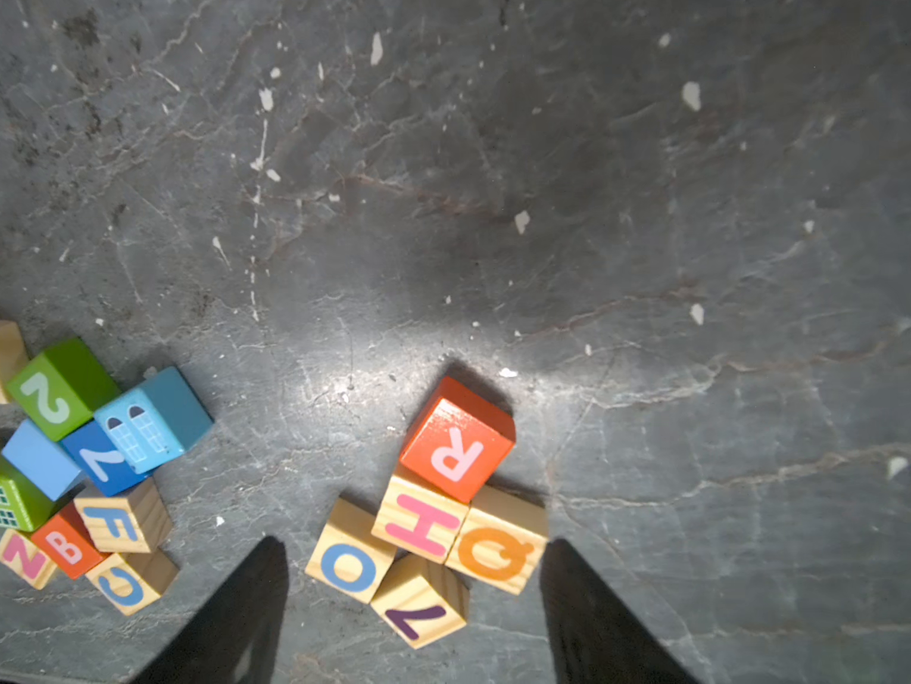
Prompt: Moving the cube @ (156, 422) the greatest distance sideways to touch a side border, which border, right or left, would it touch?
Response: Right.

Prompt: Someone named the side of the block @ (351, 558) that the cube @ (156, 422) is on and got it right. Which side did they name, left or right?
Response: Left.

